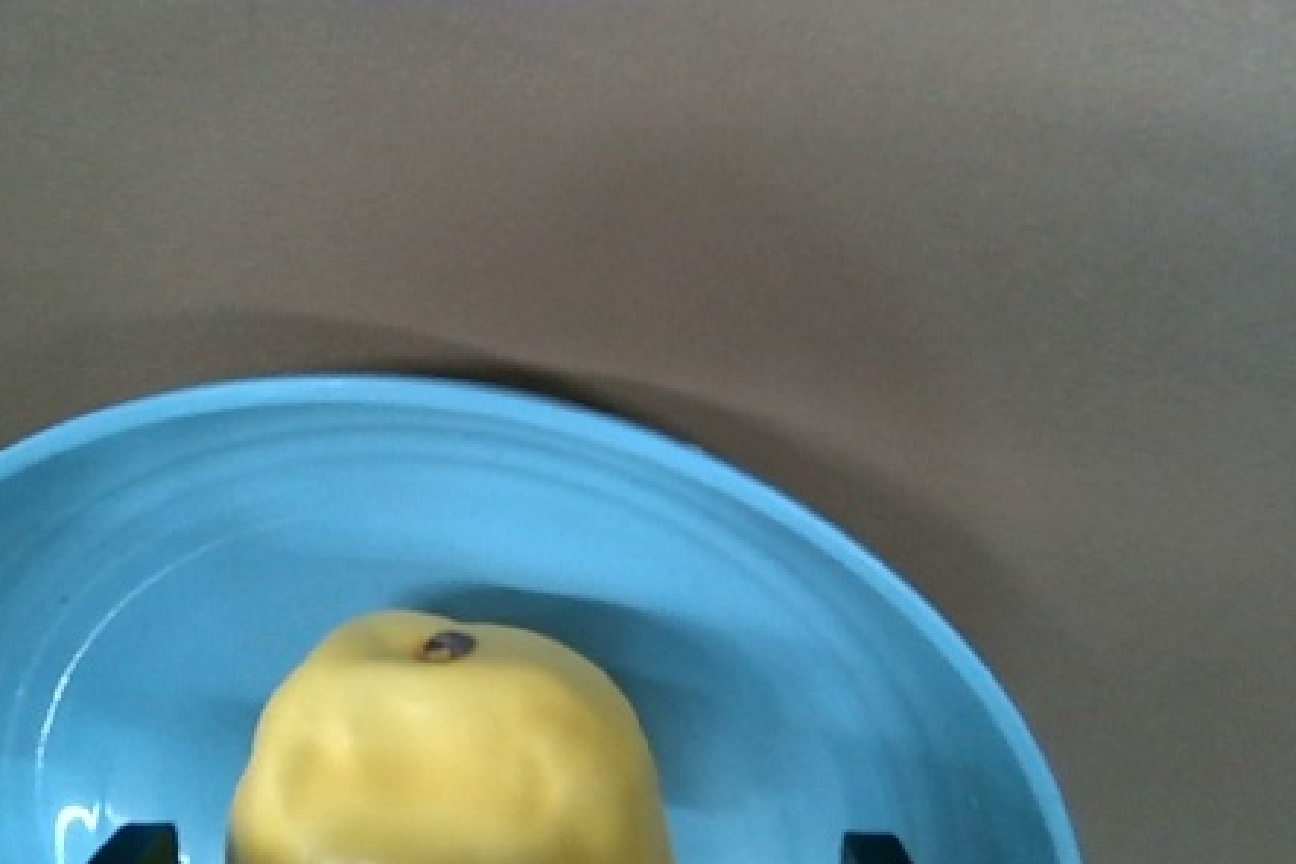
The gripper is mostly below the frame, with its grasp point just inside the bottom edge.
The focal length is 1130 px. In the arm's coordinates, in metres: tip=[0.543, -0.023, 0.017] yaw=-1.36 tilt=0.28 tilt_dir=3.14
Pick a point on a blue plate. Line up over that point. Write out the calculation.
Blue plate: at (39, 672)
Spot straight below the gripper: (519, 856)
Error right in the picture ≈ -0.077 m
Error up in the picture ≈ 0.018 m
Picture right, in the arm's axes = (cos(yaw), sin(yaw)) = (cos(-1.36), sin(-1.36)) = (0.209, -0.978)
Picture up, in the arm's axes = (-sin(yaw), cos(yaw)) = (0.978, 0.209)
Move = error right * picture right + error up * picture up = -0.077 * (0.209, -0.978) + 0.018 * (0.978, 0.209) = (0.002, 0.079) m
Target = tip + move = (0.543, -0.023) + (0.002, 0.079) = (0.545, 0.056) m
Length of the move = sqrt(0.002^2 + 0.079^2) = 0.079 m
Lined up already (within 0.02 m)? 0.079 >= 0.02, so no
